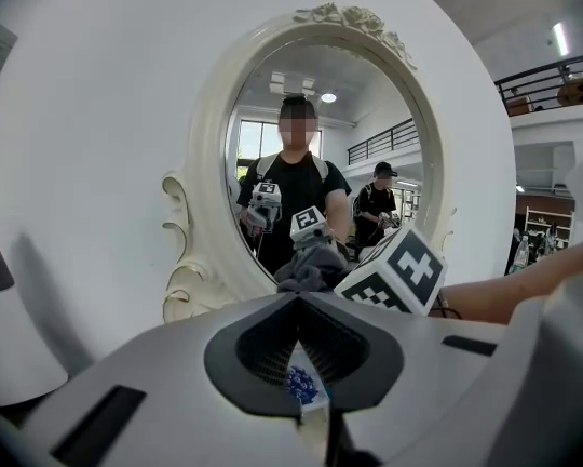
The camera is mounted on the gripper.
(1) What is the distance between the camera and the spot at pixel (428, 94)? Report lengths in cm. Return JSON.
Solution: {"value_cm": 22.6}
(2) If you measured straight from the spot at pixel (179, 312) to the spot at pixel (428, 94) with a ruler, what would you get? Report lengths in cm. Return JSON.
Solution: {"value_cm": 67.4}
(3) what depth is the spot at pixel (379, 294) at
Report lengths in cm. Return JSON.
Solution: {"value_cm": 12.4}
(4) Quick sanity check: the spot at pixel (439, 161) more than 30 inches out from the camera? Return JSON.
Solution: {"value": false}
